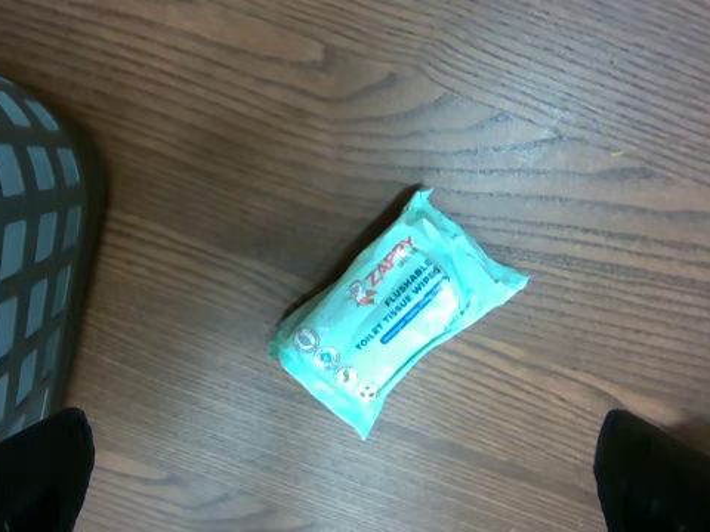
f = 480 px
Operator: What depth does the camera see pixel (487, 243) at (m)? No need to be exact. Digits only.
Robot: 0.27
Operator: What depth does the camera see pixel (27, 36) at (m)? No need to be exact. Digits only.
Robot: 0.25
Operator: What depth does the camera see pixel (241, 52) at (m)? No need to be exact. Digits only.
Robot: 0.25
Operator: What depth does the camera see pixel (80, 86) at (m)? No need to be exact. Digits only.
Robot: 0.26
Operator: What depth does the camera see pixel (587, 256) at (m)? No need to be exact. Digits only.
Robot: 0.27
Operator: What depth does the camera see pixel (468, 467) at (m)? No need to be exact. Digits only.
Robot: 0.31
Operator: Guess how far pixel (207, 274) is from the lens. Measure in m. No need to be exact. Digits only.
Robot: 0.28
